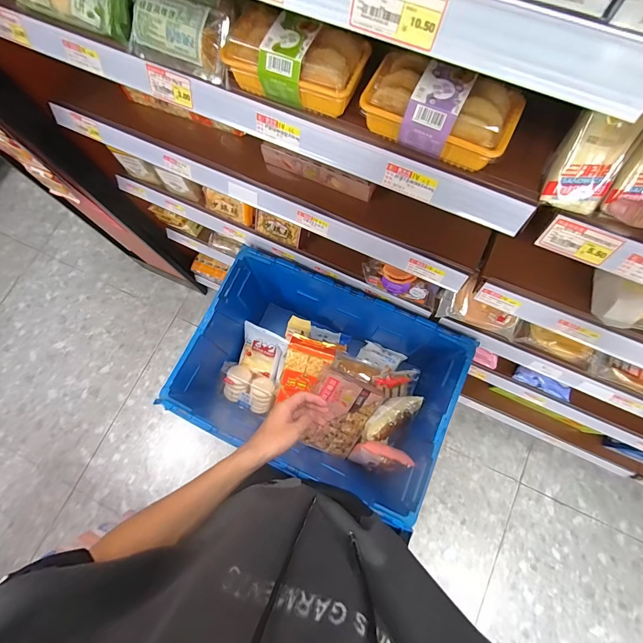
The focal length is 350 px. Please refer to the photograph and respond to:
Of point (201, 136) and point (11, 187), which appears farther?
point (11, 187)

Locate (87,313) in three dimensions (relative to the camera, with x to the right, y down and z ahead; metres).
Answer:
(-1.124, -0.042, 1.661)

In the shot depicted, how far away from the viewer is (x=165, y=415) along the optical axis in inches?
59.39

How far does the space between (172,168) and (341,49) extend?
0.435 meters

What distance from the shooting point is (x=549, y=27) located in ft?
0.753

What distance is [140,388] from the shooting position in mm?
1554

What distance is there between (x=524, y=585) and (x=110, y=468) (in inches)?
66.51

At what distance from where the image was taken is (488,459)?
142.9cm

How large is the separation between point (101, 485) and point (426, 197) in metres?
1.686

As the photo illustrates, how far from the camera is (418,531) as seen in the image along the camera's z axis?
1.380m

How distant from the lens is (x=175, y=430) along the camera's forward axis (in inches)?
59.22

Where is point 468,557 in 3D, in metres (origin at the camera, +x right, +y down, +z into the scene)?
(0.561, 0.900, 1.354)

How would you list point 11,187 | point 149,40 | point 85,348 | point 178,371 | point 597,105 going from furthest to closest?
point 11,187, point 85,348, point 178,371, point 149,40, point 597,105

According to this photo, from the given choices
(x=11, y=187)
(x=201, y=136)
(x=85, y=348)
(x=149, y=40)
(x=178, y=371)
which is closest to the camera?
(x=149, y=40)

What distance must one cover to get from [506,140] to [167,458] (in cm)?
159.8

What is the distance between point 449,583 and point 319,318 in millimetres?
1142

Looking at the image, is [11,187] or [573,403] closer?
[573,403]

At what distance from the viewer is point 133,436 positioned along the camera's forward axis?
1.487m

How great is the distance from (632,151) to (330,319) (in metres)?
0.794

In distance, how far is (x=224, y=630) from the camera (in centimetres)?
21.1

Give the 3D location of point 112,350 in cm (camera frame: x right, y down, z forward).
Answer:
(-97.2, 13.0, 161.0)

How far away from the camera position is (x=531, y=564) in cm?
133.6

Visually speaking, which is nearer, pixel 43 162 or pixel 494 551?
pixel 43 162
